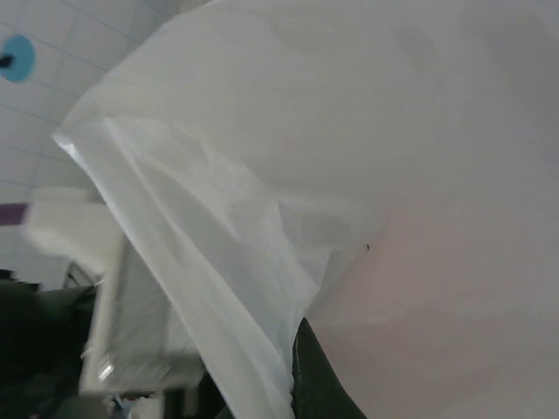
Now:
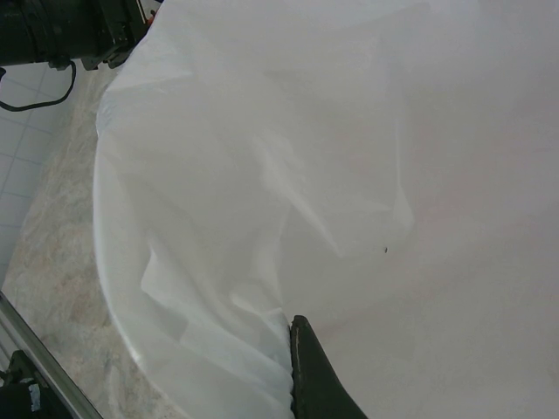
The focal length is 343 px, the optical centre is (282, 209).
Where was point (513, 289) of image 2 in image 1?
out of view
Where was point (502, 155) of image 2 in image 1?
out of view
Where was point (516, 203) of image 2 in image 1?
out of view
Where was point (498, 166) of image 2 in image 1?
out of view
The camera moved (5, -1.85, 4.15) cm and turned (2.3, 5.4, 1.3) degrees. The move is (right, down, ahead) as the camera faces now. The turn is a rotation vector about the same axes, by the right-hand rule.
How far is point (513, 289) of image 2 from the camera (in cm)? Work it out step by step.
Same point in image 1: out of view, so can't triangulate
Depth ~ 21.0 cm
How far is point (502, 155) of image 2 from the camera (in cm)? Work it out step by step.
Same point in image 1: out of view, so can't triangulate
Depth ~ 23.3 cm
